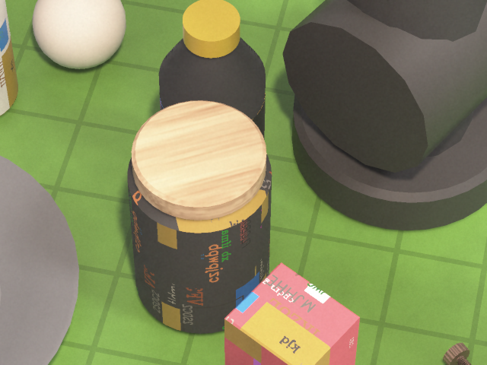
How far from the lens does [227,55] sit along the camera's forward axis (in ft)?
3.031

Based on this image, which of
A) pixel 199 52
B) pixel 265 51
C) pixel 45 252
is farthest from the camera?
pixel 265 51

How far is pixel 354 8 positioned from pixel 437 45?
0.048 metres

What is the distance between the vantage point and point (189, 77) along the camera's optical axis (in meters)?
0.930

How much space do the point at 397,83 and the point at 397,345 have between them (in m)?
0.151

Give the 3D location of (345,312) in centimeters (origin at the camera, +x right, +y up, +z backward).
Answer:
(4.3, -5.5, -74.5)

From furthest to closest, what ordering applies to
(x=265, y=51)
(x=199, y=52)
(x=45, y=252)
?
(x=265, y=51), (x=45, y=252), (x=199, y=52)

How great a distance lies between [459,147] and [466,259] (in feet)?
0.211

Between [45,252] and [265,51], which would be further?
[265,51]

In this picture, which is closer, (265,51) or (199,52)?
(199,52)

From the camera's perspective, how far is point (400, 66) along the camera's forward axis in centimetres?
91.3

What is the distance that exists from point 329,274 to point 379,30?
0.507 feet

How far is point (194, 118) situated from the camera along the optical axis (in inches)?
35.79

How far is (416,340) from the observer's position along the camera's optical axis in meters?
0.972

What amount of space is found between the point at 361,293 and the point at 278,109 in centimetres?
13.9

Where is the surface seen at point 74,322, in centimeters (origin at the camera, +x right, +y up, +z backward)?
(-9.4, -7.7, -97.8)

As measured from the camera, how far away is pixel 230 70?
0.928m

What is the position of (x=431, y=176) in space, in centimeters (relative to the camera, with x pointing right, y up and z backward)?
(10.6, 0.3, -99.6)

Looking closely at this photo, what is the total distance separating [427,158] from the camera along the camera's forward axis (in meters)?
1.004

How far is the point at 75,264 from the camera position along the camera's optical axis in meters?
0.975

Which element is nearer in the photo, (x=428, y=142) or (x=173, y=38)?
(x=428, y=142)

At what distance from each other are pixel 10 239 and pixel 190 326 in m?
0.119

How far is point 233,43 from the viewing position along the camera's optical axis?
918 mm
